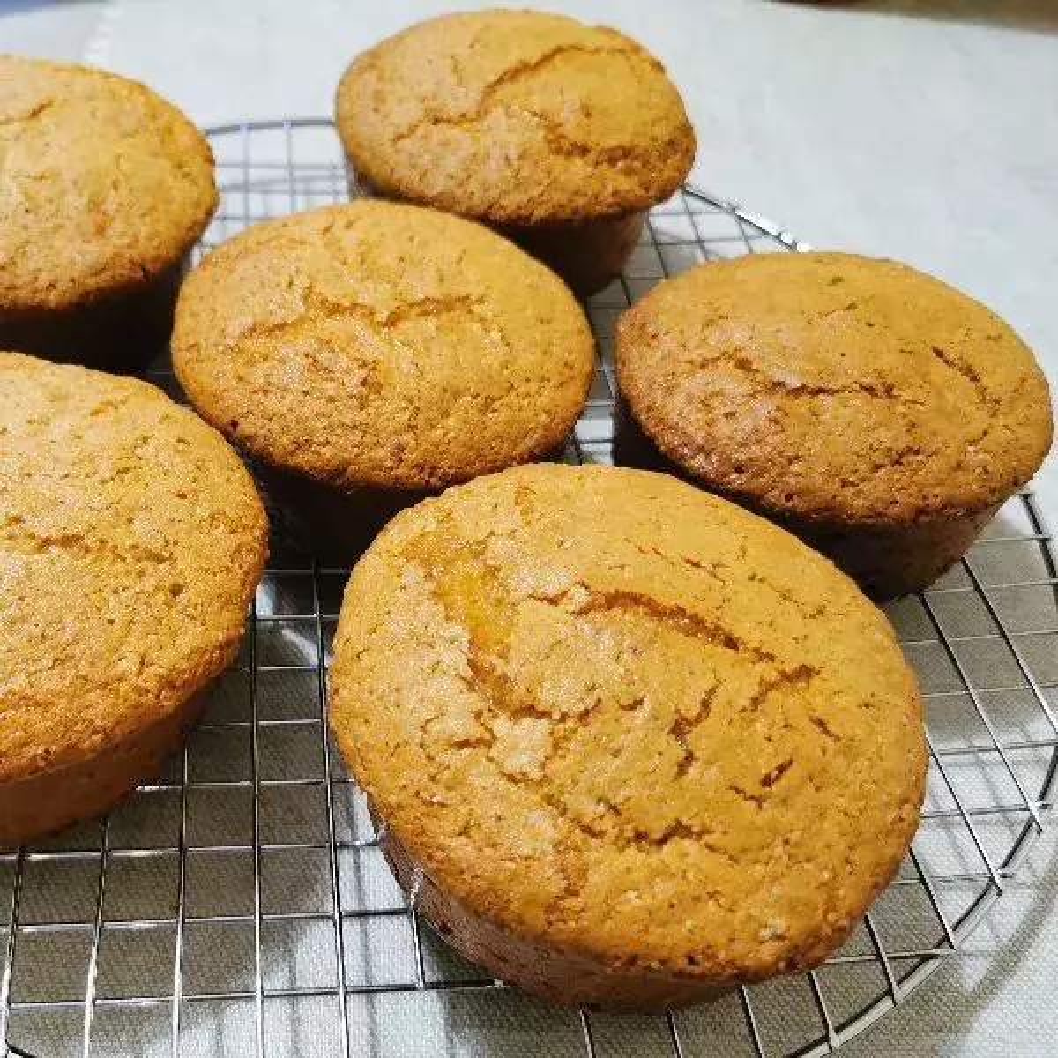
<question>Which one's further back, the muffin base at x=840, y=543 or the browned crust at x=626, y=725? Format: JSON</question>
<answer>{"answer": "muffin base"}</answer>
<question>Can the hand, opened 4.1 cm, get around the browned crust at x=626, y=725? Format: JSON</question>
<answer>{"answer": false}</answer>
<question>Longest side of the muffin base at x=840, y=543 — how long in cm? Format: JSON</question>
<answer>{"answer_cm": 6.3}</answer>
